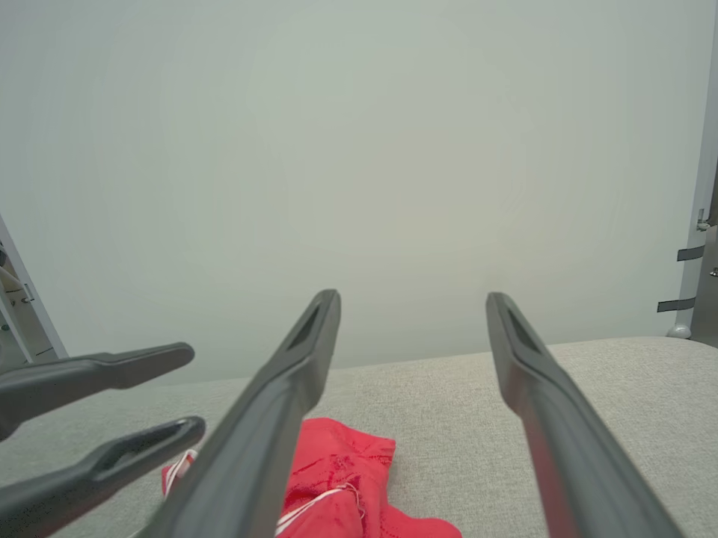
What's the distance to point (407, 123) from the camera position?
Roughly 0.539 metres.
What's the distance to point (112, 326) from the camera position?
Roughly 0.755 metres.
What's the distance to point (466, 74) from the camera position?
Roughly 0.503 metres.
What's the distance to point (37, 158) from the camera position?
Roughly 0.647 metres.
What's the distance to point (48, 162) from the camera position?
Roughly 0.647 metres.
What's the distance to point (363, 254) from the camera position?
Roughly 0.624 metres.
